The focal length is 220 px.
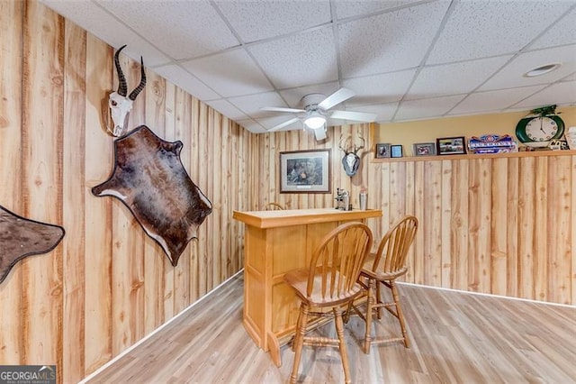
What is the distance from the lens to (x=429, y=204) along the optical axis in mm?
3160

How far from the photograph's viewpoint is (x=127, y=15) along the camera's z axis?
1.37 m

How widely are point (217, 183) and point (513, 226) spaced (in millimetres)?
3832

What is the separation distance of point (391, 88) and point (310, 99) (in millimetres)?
839

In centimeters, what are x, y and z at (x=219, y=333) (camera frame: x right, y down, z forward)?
(-63, 130, 205)

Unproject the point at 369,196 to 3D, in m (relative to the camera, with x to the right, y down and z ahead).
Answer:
(1.26, 0.08, 3.44)

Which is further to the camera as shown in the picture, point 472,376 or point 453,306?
point 453,306

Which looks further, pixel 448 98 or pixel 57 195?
pixel 448 98

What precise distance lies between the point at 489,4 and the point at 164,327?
3.43 metres

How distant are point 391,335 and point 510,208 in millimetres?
2325

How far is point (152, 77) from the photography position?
6.63 ft

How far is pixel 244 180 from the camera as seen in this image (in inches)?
147

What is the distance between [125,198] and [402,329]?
2491 millimetres

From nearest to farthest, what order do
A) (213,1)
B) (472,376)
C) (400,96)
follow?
1. (213,1)
2. (472,376)
3. (400,96)

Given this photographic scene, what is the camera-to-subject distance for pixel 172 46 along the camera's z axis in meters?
1.67

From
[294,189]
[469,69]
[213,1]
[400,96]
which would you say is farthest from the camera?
[294,189]

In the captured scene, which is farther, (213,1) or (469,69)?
(469,69)

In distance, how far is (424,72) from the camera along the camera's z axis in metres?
2.01

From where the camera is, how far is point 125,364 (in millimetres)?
1673

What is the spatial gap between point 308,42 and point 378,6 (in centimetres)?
49

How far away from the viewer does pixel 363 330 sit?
6.90 ft

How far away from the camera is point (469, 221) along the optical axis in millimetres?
2990

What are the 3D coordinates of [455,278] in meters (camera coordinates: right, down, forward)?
(2.27, 1.16, 3.02)
